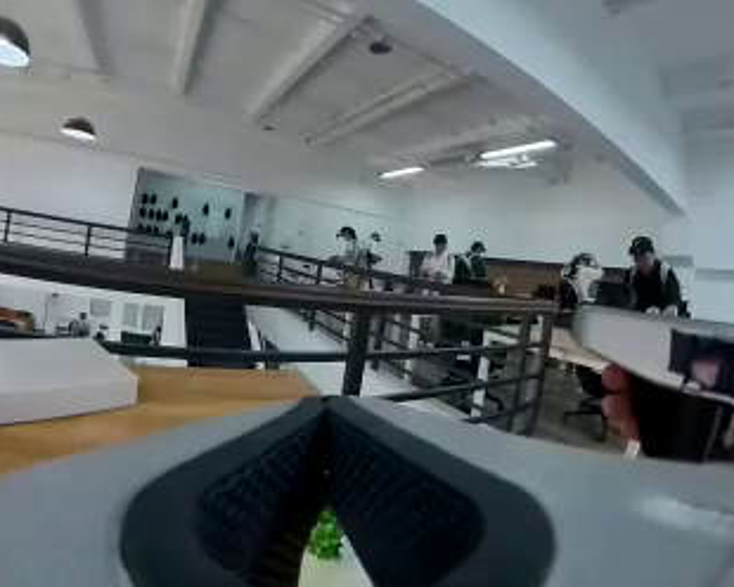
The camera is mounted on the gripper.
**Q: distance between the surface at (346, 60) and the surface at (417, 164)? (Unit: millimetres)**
about 2876 millimetres

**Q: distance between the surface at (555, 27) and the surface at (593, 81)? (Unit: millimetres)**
about 545 millimetres

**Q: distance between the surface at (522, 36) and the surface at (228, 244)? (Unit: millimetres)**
about 6729 millimetres

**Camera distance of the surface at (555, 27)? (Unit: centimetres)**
about 177 centimetres

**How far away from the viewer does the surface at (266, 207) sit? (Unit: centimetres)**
about 724 centimetres

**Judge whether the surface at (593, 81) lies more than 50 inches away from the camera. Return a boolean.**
true

